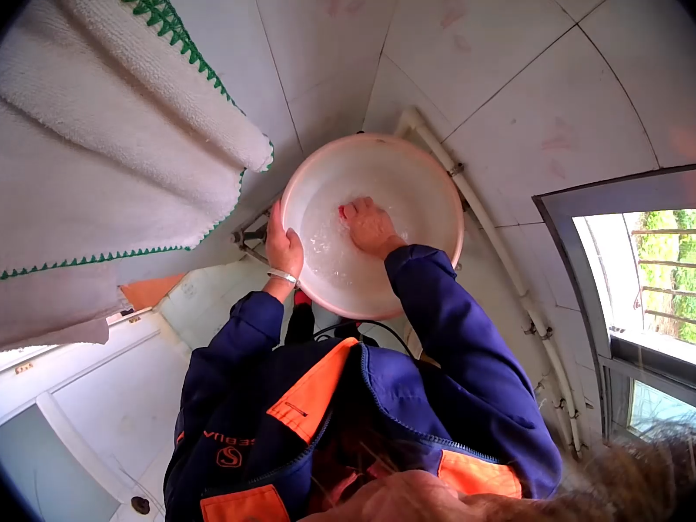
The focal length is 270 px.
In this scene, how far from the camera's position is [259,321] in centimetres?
38.2

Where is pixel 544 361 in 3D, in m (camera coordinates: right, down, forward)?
(0.555, 0.291, 0.570)

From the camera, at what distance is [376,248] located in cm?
51.7

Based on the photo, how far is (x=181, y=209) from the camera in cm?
28.5

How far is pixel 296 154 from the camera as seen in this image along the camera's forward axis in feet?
1.967

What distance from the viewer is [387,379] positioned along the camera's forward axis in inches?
9.83

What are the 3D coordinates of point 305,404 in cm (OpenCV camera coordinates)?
(-3.6, 12.0, 20.0)

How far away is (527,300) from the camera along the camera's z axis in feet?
1.561

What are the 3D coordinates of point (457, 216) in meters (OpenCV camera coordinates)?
(0.201, -0.081, 0.461)

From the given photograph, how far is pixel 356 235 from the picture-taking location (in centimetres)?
52.6

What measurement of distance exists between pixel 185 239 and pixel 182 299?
3.712ft

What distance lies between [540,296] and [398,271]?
0.321m

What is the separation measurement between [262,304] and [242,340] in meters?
0.066

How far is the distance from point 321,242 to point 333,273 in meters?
0.068

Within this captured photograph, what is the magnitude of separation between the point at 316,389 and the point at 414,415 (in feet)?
0.307

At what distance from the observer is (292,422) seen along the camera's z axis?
18.1 centimetres

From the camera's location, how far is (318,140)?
62.9 centimetres
